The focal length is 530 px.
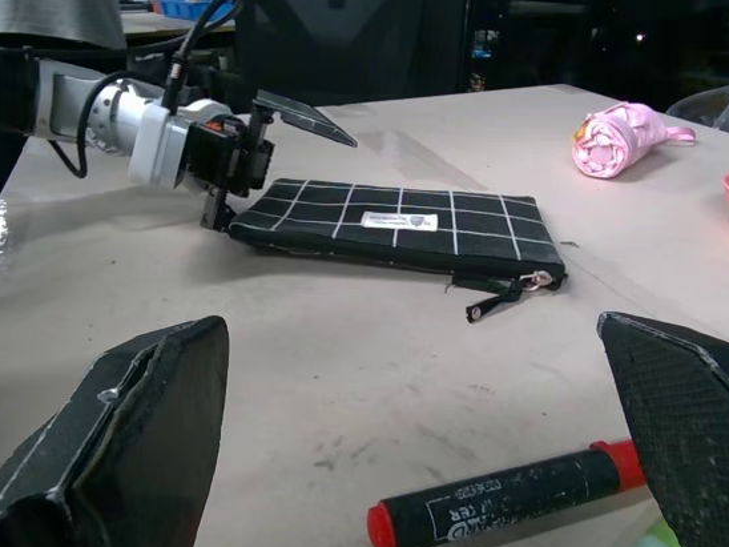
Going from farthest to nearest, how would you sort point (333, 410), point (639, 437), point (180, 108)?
point (180, 108)
point (333, 410)
point (639, 437)

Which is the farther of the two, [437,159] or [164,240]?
[437,159]

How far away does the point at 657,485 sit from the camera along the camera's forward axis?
85mm

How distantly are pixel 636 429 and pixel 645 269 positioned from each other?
11.93 inches

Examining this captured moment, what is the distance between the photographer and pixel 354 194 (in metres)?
0.419

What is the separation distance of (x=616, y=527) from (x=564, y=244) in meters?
0.232

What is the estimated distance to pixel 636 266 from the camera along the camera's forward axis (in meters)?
0.360

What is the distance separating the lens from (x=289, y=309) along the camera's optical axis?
311 mm

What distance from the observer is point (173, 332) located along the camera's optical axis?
8.1cm

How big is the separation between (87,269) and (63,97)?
122mm

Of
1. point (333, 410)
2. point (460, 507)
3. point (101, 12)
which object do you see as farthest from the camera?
point (101, 12)

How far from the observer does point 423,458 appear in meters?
0.218

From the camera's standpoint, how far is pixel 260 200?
40.5 centimetres

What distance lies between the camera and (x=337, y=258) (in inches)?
14.35

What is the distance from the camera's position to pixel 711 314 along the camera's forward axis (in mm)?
311

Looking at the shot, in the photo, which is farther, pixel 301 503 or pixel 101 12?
pixel 101 12

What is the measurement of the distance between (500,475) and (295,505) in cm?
7.7

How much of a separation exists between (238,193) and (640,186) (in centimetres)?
36.7

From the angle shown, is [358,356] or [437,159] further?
[437,159]

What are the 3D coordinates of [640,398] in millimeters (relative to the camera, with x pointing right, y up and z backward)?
(46, -21, -89)

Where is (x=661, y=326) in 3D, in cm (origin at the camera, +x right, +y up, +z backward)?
(4.9, -0.9, -8.8)

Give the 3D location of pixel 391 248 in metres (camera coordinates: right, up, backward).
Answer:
(0.018, 0.016, -0.348)

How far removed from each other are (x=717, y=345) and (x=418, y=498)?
0.131 m
